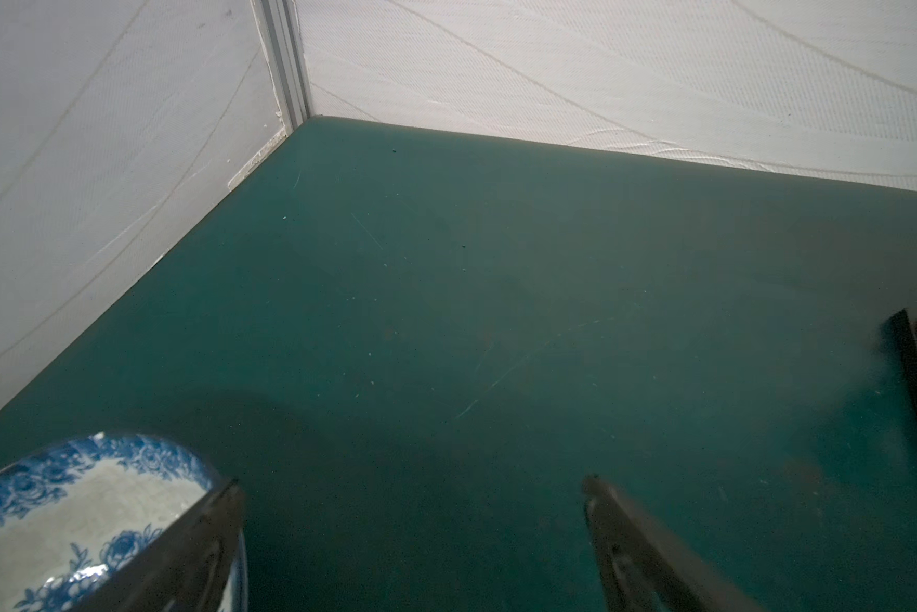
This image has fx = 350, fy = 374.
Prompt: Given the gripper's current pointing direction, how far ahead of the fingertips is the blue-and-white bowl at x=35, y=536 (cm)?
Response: 1.8 cm

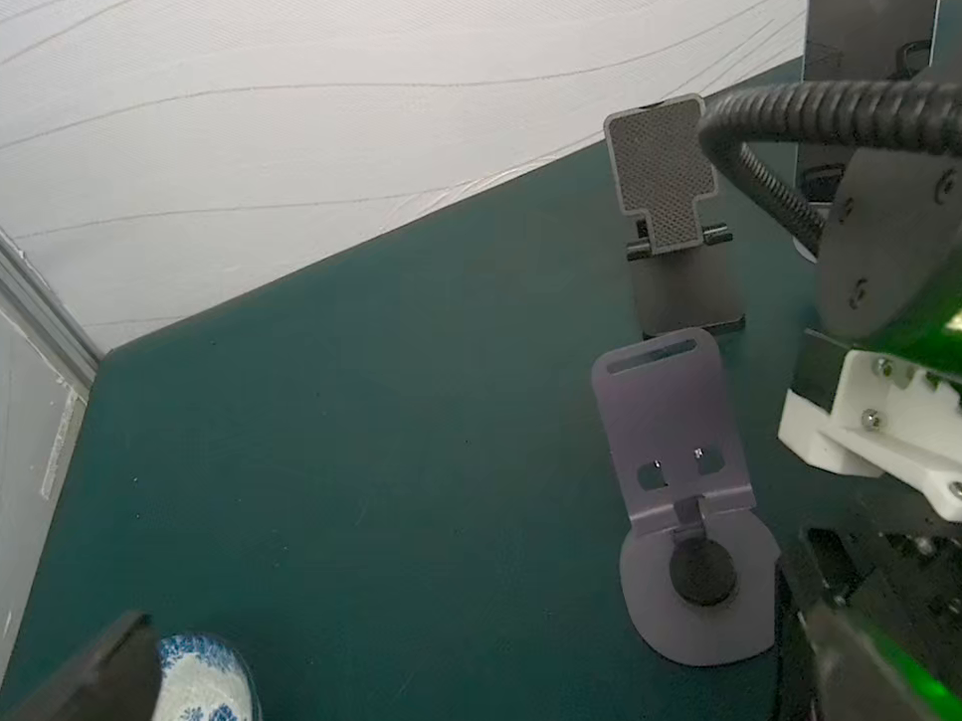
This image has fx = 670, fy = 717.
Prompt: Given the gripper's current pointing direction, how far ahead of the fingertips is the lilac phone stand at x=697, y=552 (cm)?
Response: 18.8 cm

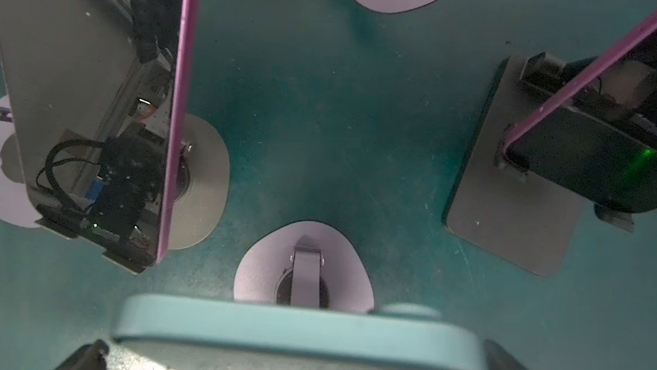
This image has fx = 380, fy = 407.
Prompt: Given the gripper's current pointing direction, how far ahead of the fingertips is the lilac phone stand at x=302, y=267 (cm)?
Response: 10.8 cm

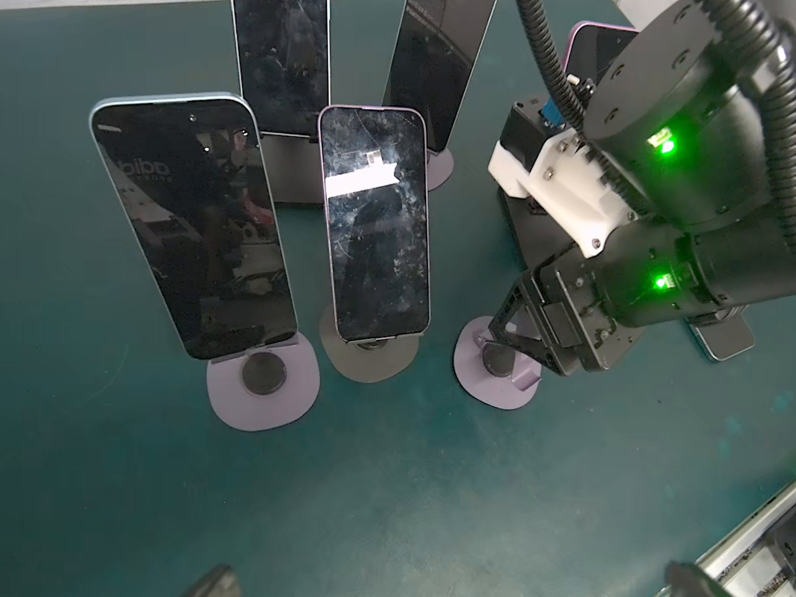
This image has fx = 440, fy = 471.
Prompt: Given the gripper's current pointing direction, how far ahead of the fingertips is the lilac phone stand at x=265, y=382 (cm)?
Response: 24.0 cm

